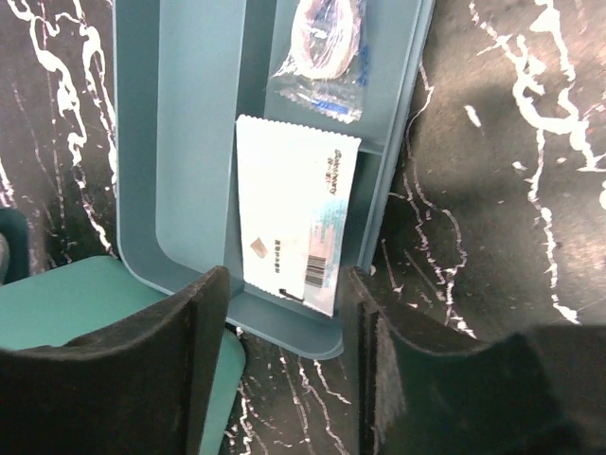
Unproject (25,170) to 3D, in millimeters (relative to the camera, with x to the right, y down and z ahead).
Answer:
(-228, -50, 302)

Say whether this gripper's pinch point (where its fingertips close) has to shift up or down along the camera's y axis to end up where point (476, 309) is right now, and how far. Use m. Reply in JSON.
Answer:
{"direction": "down", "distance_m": 0.020}

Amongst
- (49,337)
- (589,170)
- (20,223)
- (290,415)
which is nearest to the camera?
(589,170)

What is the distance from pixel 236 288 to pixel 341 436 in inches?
4.49

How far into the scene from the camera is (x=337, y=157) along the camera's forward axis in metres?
0.154

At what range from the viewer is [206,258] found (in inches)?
9.33

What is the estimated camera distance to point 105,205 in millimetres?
269

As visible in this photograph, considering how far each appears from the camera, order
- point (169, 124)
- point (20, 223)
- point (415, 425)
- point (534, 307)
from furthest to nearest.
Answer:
point (20, 223)
point (169, 124)
point (534, 307)
point (415, 425)

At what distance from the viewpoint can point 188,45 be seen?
0.202 meters

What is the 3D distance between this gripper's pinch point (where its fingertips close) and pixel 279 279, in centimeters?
5.7

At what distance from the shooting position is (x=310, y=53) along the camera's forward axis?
0.541ft

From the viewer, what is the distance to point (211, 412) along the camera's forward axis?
22.1 cm

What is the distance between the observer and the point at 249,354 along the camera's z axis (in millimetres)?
247

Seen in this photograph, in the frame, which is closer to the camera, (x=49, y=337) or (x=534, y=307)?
(x=534, y=307)

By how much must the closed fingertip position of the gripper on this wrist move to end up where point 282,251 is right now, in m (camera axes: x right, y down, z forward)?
(-0.003, -0.006, 0.046)

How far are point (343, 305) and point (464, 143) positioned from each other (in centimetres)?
8.8

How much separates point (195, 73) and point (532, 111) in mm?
167

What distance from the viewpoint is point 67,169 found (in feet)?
0.912

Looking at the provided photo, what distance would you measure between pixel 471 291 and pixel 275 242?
3.87 inches

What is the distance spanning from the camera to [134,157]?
22.2 cm

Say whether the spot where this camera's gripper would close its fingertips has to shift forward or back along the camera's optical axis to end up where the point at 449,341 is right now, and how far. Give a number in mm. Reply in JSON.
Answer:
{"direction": "back", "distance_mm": 78}

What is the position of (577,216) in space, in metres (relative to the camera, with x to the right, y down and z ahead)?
(0.109, -0.006, 0.147)

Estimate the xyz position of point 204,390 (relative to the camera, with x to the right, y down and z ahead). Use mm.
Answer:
(-28, 45, 105)

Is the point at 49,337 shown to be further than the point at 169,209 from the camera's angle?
No

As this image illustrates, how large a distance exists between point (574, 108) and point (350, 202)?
0.310ft

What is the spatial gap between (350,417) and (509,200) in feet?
0.505
